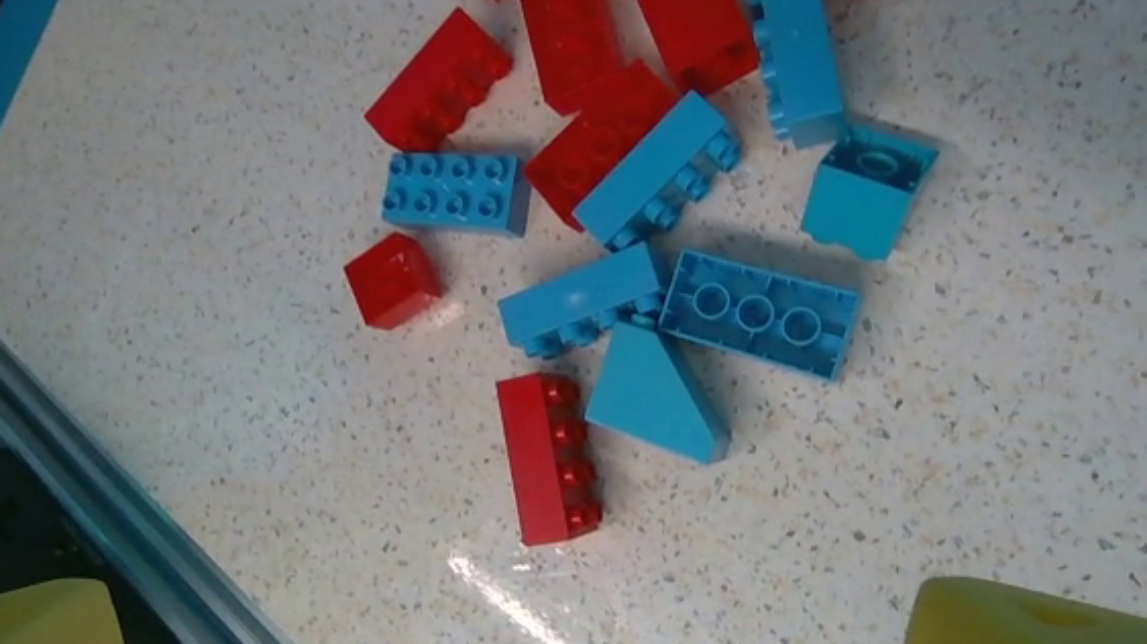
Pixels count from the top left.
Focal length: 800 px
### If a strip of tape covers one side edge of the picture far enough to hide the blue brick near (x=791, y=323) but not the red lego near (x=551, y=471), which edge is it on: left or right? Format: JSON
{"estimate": "right"}

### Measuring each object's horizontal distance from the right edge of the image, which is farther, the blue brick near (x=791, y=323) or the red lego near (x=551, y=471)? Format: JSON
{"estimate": "the red lego"}

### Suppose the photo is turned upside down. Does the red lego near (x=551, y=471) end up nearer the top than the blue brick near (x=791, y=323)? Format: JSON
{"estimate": "yes"}

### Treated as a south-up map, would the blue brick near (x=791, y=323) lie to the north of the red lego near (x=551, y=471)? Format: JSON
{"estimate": "no"}

